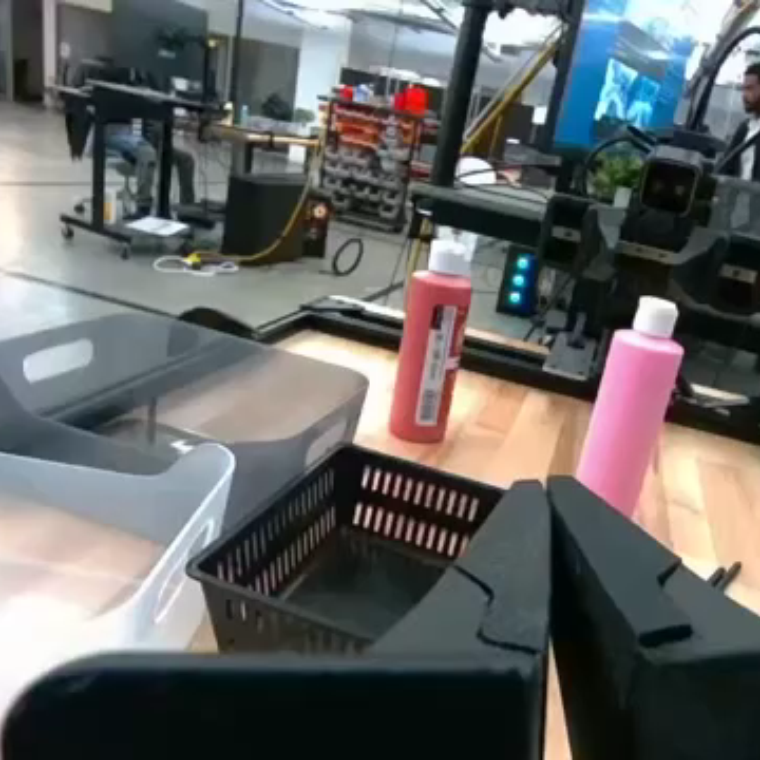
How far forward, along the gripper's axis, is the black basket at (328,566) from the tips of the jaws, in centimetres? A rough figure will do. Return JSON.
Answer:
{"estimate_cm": 23}
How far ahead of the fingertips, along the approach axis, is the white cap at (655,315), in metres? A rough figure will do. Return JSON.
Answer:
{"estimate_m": 0.37}
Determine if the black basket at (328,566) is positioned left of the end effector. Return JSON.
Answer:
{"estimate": true}
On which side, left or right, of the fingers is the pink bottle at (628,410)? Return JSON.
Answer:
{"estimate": "right"}
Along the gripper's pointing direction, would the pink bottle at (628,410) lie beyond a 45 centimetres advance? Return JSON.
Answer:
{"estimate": false}
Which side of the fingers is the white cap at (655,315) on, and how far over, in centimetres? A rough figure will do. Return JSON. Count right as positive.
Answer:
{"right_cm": 11}
